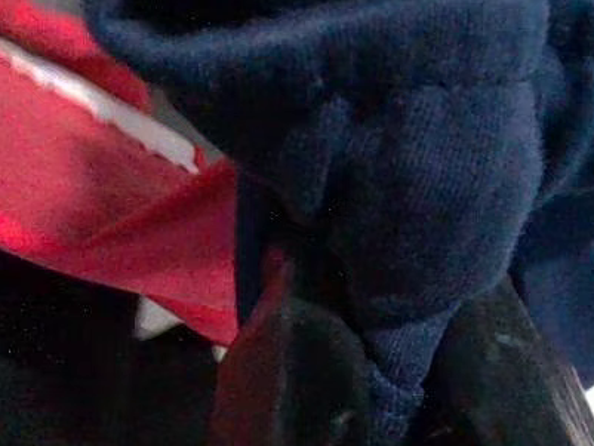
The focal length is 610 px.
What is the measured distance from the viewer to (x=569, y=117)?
0.207 feet

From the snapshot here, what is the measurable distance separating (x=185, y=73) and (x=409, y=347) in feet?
0.117

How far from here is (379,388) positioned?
64mm

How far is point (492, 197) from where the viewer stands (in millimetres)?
55

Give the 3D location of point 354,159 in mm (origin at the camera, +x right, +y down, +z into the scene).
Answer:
(6, -6, 58)

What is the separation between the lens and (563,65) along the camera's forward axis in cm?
6.1

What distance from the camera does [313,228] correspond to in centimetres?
6.8

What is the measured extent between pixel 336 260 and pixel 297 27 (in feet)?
0.087

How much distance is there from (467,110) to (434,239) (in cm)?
1.3

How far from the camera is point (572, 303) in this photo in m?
0.105

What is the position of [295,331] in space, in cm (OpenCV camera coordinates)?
(0.0, 1.1, 6.0)

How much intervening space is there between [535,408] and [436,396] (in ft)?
0.035

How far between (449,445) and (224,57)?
0.044 m

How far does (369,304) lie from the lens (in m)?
0.063

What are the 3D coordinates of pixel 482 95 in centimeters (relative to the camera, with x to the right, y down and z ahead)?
(1.7, -1.2, 5.4)

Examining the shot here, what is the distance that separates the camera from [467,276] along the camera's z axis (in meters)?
0.060

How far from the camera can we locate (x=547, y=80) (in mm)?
61
